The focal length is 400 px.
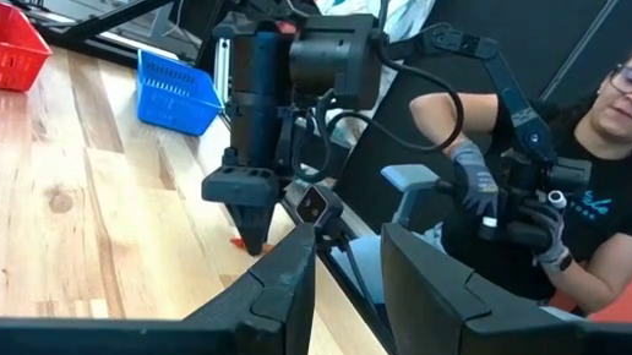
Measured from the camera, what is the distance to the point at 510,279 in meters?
0.708

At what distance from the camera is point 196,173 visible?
49.0cm

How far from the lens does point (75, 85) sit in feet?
1.749

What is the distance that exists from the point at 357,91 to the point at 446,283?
9.98 inches

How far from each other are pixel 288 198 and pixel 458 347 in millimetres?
472

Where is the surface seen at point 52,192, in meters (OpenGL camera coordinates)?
(-0.230, -0.013, -0.343)

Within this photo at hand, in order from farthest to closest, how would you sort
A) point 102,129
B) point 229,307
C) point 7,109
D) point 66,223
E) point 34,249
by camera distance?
1. point 102,129
2. point 7,109
3. point 66,223
4. point 34,249
5. point 229,307

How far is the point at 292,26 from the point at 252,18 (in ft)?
0.109

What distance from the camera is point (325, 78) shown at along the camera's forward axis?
315 mm

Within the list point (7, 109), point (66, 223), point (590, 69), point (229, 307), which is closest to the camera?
point (229, 307)

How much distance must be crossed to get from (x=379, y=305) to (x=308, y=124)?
8.24 inches

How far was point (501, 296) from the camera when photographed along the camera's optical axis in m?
0.065

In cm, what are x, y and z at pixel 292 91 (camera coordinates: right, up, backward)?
(-2.1, 7.7, -35.3)

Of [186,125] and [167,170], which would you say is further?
[186,125]

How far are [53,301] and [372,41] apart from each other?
29.6cm

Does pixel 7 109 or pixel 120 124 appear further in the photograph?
pixel 120 124

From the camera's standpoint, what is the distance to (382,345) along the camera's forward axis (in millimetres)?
376

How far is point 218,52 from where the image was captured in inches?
28.05

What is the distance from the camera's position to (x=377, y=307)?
424 mm

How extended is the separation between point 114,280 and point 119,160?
0.587 ft

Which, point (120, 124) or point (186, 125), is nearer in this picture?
point (120, 124)

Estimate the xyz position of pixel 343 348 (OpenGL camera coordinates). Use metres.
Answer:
(0.024, -0.150, -0.349)

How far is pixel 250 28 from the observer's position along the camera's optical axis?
33.4 centimetres
